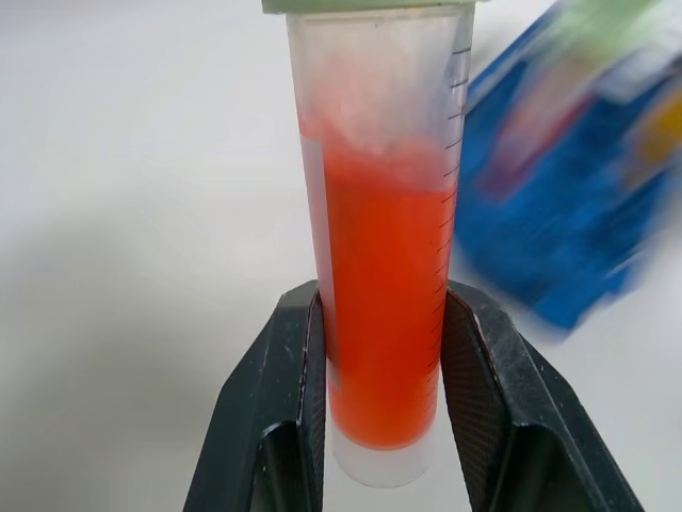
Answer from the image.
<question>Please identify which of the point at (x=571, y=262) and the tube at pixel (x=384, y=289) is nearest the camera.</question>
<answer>The tube at pixel (x=384, y=289) is closest.</answer>
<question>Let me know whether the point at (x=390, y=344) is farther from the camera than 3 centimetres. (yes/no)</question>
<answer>yes</answer>
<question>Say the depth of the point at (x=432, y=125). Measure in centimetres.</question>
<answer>It's roughly 6.2 centimetres from the lens.</answer>
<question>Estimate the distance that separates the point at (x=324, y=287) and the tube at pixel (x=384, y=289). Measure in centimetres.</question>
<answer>Roughly 1.3 centimetres.</answer>
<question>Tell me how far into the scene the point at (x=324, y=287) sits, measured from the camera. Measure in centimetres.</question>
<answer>It's 8.0 centimetres away.</answer>
